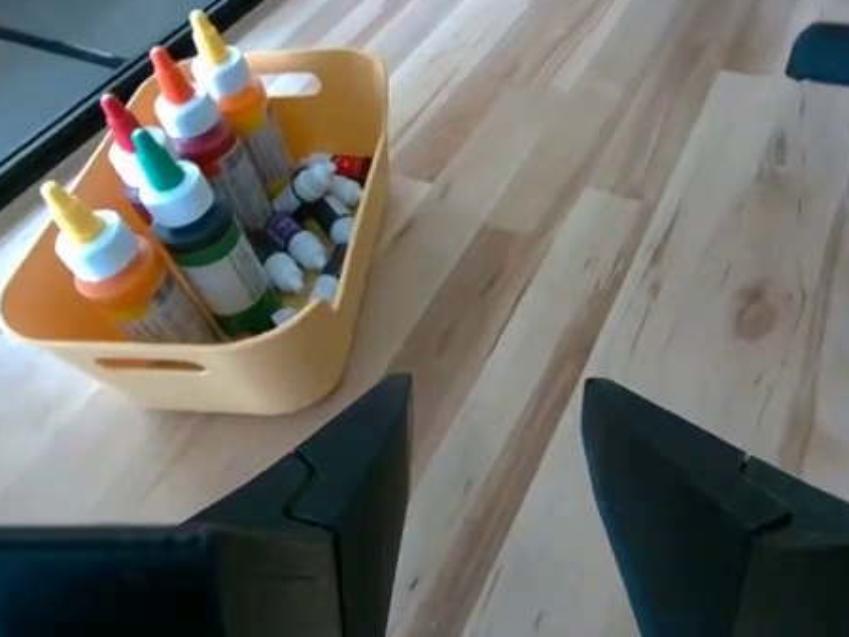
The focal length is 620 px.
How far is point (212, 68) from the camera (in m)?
0.314
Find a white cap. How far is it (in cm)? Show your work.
Location: (97, 259)
Endpoints: (69, 265), (130, 227)
Size in pixels = sqrt((130 - 69)^2 + (265 - 227)^2) = 72 px
Physical size ≈ 2.8 cm
Distance from the camera = focal length * physical size / size in pixels = 620 * 2.8 / 72 = 24.1 cm
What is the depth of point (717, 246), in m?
0.334
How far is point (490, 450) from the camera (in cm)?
27.8
